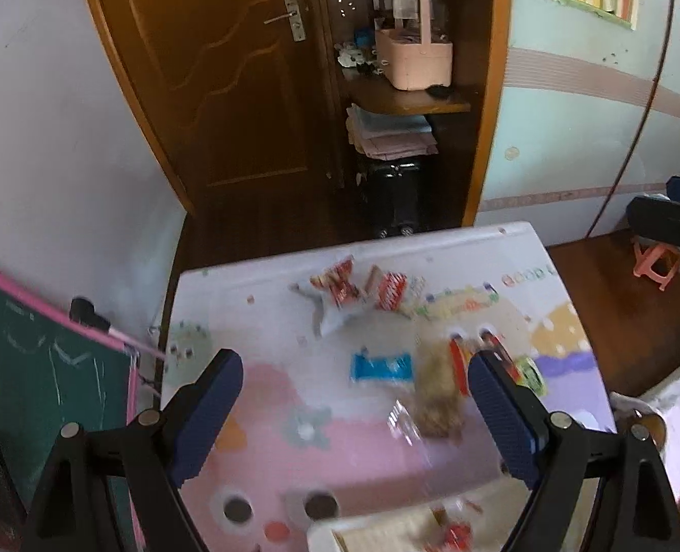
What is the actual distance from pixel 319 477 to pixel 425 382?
0.179 meters

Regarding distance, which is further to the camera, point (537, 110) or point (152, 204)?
point (152, 204)

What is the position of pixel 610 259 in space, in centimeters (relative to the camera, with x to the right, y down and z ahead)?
(137.3, -7.8, 115.4)

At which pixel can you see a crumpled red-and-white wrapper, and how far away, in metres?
[336,284], 0.407 metres

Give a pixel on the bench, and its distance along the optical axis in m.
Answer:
(262, 439), 0.361 m

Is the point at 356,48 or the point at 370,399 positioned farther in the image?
the point at 356,48

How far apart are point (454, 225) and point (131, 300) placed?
1.243 meters

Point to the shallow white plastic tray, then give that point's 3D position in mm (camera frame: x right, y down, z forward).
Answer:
(326, 539), at (-18, 284, 250)

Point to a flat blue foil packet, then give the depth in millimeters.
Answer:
(382,366), 383 millimeters

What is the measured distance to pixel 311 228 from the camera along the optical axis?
1.463 metres

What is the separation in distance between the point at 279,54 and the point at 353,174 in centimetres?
68.6

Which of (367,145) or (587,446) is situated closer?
(587,446)

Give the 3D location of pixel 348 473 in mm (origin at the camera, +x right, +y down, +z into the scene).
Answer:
(8, 239, 326)

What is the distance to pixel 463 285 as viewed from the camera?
0.449 metres

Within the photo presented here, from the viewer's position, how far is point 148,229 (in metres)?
1.180

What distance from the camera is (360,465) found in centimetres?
33.0

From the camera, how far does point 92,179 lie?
2.678 ft

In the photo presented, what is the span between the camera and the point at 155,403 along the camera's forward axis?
3.166 feet

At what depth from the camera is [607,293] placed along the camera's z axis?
41.92 inches

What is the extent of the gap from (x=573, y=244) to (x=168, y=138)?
2011 mm

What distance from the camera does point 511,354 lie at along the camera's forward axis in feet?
1.238
